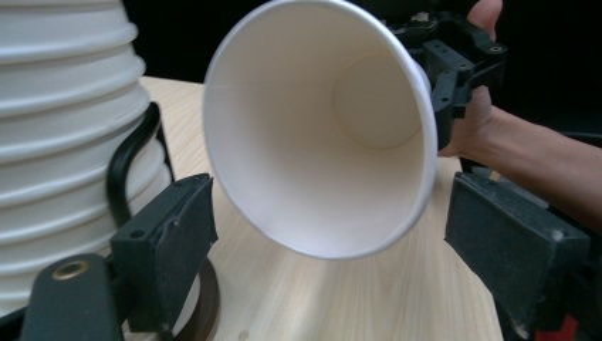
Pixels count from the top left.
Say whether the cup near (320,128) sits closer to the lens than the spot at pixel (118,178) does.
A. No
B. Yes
A.
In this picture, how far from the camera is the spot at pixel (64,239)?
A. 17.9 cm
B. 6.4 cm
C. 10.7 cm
C.
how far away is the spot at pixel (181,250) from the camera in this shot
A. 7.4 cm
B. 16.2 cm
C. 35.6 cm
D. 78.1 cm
A.
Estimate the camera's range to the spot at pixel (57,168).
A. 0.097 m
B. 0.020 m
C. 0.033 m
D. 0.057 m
A.
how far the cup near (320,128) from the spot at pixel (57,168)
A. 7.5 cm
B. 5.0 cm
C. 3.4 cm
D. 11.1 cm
D.
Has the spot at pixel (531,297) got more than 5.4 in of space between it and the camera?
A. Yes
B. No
B.
